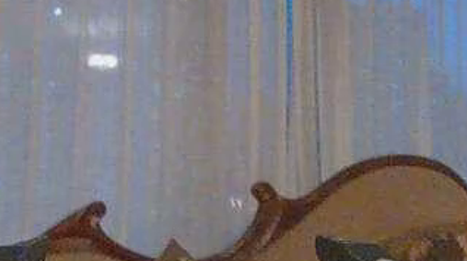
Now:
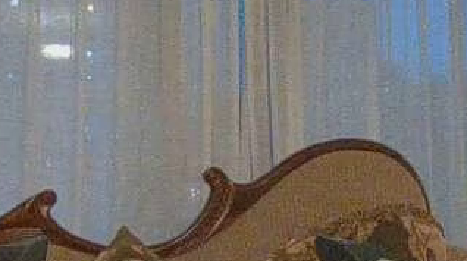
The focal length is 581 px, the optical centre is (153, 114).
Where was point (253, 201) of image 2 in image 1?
[301, 217]
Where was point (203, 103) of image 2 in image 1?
[250, 116]
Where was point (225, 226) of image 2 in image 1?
[273, 241]
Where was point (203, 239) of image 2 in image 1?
[251, 253]
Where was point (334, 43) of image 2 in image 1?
[384, 55]
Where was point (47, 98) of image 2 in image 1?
[96, 110]
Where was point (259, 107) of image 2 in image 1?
[306, 120]
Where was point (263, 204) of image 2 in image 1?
[312, 219]
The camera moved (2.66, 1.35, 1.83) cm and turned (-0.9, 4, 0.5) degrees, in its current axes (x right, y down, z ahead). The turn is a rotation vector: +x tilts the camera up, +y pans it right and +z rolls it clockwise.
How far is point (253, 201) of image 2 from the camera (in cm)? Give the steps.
Match in image 1: (301, 217)
Lens distortion: small
Corrected for the turn = (301, 217) rotated by (0.9, -4, -0.5) degrees = (259, 205)
Disparity in x = 259 - 253 = 6 px, too small to triangulate
Depth ≈ 200.7 cm
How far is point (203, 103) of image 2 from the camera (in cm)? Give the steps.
Match in image 1: (250, 116)
Lens distortion: small
Corrected for the turn = (250, 116) rotated by (0.9, -4, -0.5) degrees = (209, 106)
Disparity in x = 209 - 203 = 6 px, too small to triangulate
Depth ≈ 264.4 cm
